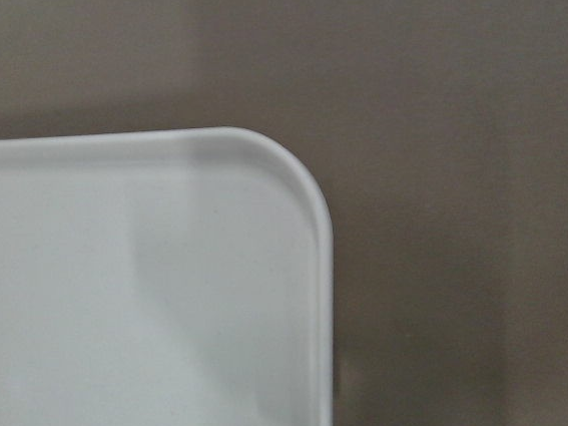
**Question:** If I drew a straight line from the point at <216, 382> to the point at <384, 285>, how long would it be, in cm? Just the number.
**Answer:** 7.1

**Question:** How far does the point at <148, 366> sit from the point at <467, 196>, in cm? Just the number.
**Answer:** 13.0

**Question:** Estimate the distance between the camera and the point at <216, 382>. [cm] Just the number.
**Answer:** 16.3

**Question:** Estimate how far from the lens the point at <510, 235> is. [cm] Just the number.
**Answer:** 15.9

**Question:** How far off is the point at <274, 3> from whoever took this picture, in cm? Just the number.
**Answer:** 17.5

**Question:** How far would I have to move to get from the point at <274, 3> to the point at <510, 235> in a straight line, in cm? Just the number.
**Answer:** 12.0

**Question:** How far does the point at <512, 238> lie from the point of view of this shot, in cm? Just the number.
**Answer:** 15.9

